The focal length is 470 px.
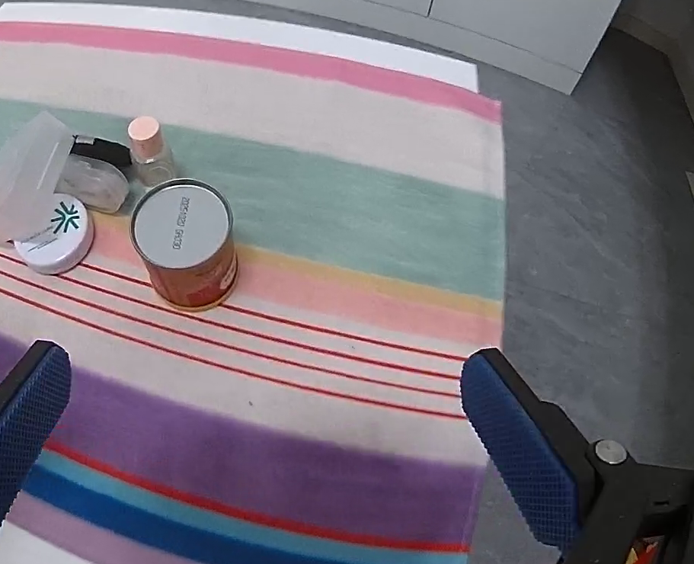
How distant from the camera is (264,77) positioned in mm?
358

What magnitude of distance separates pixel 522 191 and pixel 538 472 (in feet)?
3.154

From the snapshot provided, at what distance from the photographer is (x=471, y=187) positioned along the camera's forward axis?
1.128ft

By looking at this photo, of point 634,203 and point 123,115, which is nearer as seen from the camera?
point 123,115

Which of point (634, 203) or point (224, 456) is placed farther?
point (634, 203)

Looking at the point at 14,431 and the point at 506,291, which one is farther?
the point at 506,291

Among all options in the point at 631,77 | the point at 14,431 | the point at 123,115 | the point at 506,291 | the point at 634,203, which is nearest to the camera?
the point at 14,431

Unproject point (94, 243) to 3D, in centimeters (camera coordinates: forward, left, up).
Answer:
(27.8, 16.5, 2.2)

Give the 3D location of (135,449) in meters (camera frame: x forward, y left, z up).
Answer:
(0.234, 0.113, -0.099)

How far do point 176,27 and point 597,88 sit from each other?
1.242m

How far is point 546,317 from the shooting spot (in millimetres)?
841

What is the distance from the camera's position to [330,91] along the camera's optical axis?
1.183 feet

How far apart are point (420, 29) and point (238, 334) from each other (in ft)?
3.473

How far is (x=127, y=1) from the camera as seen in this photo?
1.024 meters

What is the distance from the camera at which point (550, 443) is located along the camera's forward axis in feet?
0.257

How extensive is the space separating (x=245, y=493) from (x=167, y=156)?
0.209m

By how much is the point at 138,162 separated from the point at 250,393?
15.7cm

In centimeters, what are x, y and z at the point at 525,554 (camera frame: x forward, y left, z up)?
(67.5, -32.6, -47.6)

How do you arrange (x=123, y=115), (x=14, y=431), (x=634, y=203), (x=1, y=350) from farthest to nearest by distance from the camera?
(x=634, y=203) → (x=123, y=115) → (x=1, y=350) → (x=14, y=431)

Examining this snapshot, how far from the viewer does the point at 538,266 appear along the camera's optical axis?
88.3 centimetres

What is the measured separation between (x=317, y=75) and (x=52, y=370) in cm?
34.0

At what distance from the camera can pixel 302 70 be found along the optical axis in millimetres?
368

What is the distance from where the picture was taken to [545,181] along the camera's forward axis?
3.186ft
